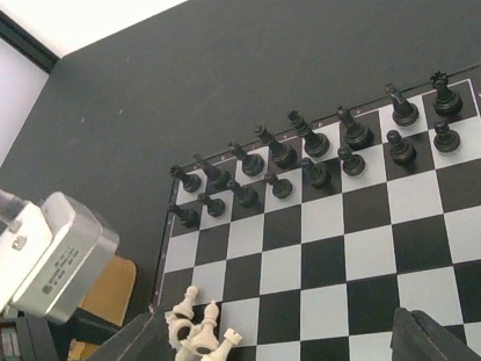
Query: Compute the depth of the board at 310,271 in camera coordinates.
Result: around 29.5 centimetres
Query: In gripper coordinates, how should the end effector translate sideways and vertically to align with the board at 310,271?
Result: right: 2.2 centimetres, down: 11.1 centimetres
